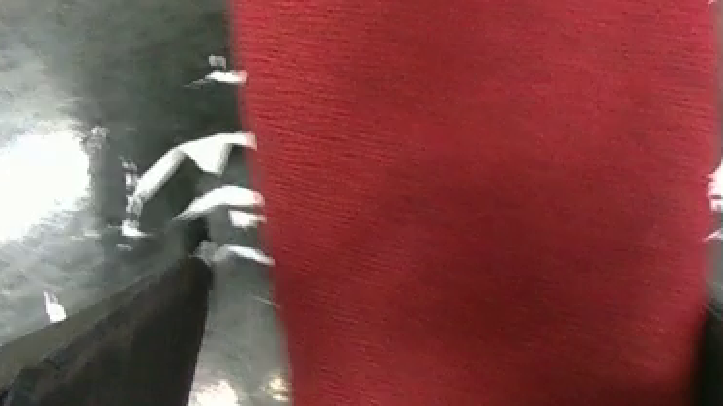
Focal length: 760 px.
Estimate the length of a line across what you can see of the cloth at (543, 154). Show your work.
Physical span ≈ 7.3 cm
Edges: (257, 183), (719, 137)
Span in the image = √((719 − 257)² + (183 − 137)²) = 464 px
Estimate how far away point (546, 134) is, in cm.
11.3
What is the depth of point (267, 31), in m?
0.116
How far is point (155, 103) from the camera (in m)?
0.142
